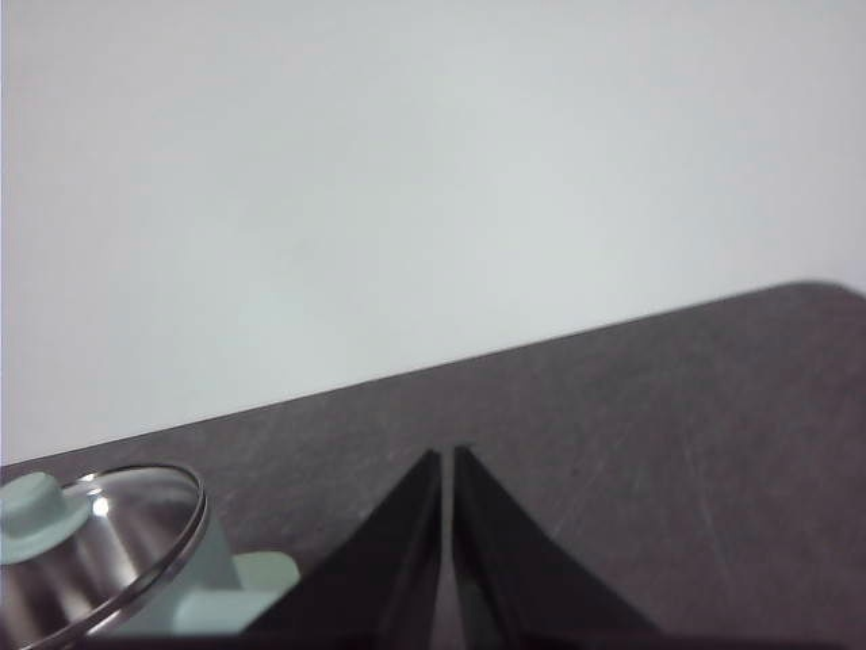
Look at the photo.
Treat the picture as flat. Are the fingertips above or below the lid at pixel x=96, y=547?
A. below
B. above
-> B
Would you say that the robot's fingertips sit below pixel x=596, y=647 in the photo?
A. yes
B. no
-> B
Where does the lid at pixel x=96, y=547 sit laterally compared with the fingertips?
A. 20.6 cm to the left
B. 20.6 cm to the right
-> A
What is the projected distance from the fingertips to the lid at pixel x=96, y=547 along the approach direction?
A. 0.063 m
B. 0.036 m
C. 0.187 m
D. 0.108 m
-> C
